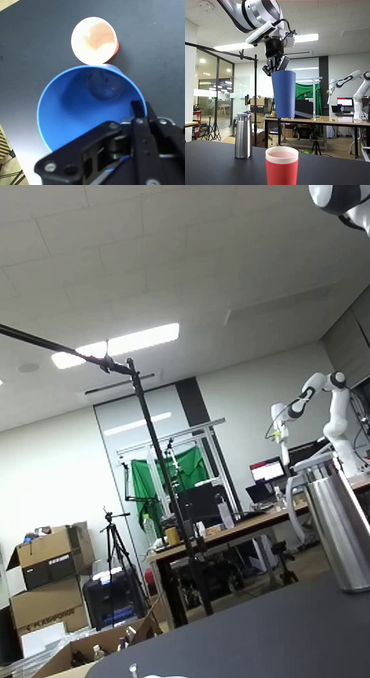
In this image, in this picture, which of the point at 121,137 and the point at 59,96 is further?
the point at 59,96

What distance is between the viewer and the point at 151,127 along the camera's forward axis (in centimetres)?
12.9

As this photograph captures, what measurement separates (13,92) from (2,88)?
3.9cm

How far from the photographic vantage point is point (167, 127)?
119 mm

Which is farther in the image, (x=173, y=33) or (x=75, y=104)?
(x=173, y=33)

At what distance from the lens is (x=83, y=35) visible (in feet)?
1.404

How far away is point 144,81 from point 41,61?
31.1cm

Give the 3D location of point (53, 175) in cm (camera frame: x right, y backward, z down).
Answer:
(-1.7, -8.2, 3.6)

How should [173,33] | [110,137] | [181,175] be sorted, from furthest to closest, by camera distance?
1. [173,33]
2. [110,137]
3. [181,175]

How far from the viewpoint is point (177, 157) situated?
9.1cm

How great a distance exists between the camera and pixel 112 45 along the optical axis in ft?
1.666

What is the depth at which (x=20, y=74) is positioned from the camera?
2.002 feet

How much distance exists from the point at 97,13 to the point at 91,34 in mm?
88

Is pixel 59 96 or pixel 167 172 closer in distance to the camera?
pixel 167 172

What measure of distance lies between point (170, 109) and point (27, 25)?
0.480 m

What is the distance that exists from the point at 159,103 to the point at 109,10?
0.287 metres

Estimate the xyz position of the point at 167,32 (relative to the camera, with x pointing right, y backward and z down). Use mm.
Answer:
(194, -475, -156)

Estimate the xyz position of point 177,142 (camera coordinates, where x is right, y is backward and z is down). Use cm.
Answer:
(4.4, -9.4, 2.6)

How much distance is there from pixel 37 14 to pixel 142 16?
11.71 inches

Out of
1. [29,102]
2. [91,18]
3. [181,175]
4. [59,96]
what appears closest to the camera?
[181,175]

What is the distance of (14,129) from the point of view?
2.162ft

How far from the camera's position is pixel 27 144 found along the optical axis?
2.161ft

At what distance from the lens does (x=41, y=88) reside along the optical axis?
604mm
